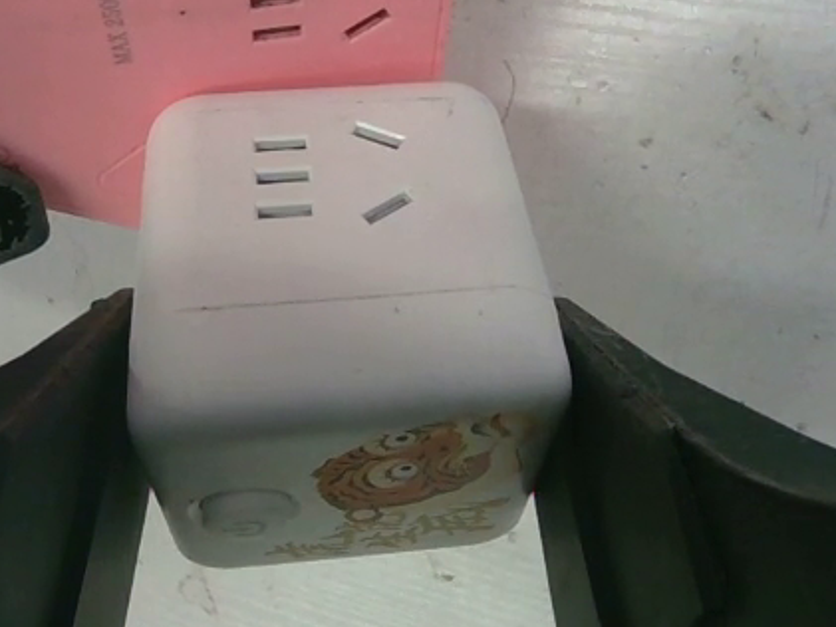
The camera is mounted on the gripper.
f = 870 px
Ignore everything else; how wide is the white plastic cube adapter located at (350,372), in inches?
2.1
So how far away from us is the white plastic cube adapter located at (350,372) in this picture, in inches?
4.1
